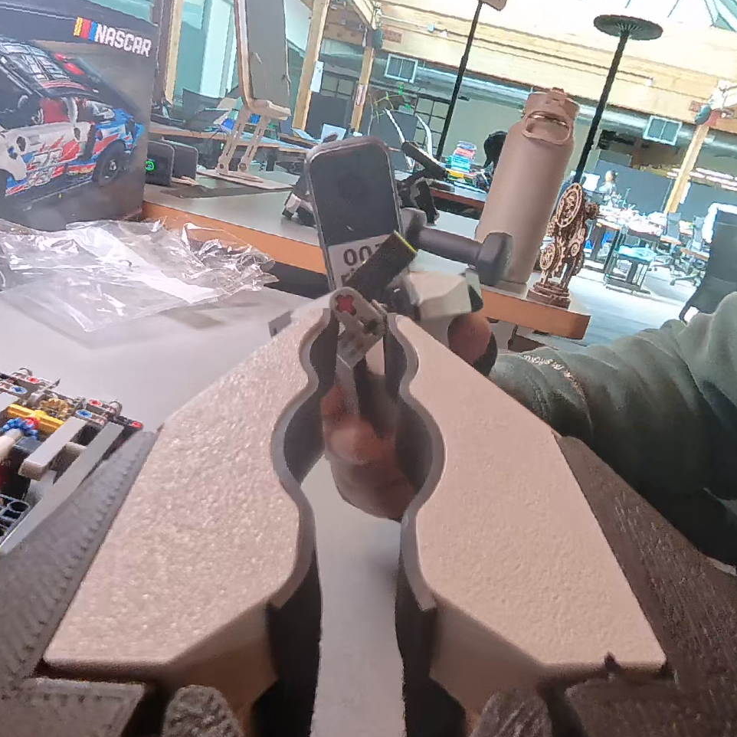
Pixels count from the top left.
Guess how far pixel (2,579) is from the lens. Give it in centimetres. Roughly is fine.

Around 7 cm.

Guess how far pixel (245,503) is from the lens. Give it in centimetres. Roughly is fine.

Around 8 cm.

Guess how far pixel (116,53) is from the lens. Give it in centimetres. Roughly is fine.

Around 65 cm.

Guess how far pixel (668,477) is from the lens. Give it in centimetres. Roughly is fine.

Around 39 cm.

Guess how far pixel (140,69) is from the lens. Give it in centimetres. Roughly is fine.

Around 68 cm.

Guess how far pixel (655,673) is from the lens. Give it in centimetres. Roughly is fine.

Around 6 cm.

